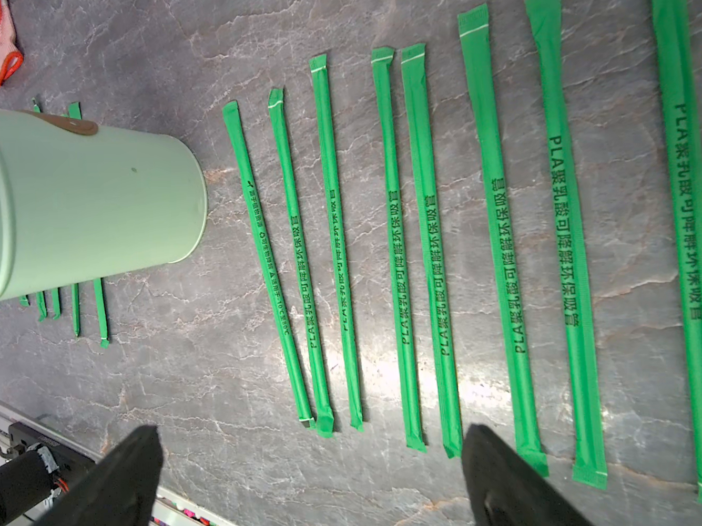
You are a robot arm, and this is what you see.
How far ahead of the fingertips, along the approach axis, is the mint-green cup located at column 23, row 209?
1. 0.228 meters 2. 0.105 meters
2. 0.105 meters
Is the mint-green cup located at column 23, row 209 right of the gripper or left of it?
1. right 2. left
2. left
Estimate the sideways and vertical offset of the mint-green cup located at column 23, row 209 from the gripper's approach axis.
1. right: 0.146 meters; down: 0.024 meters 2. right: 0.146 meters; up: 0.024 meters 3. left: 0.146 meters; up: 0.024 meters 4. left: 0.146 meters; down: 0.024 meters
3. left: 0.146 meters; up: 0.024 meters
